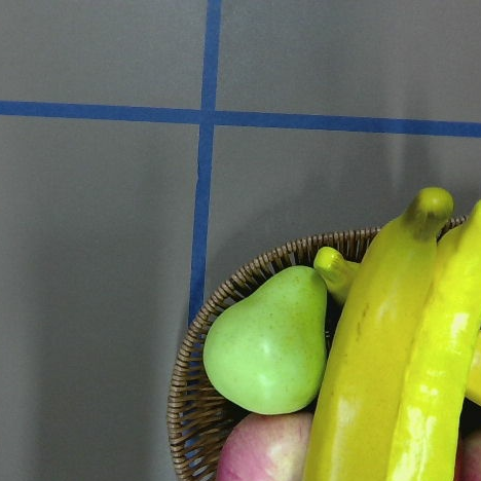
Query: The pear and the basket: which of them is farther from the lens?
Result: The basket
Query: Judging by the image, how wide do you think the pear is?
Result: ~6.8 cm
